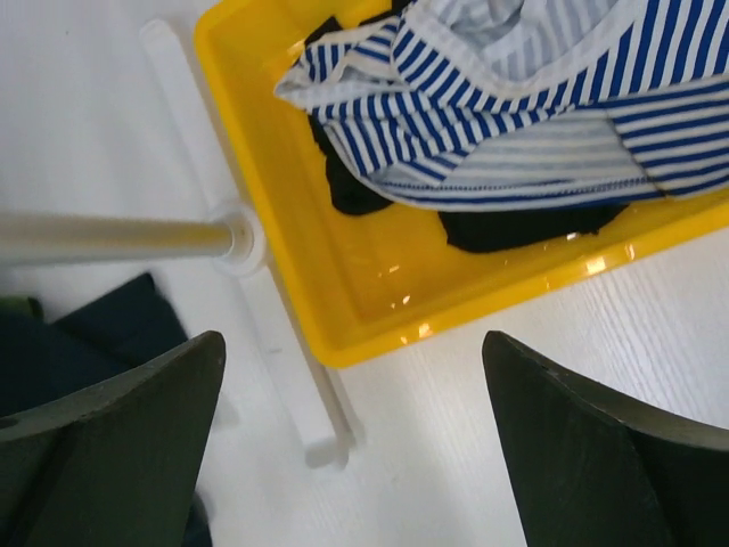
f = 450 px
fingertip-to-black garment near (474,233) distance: 0.172 m
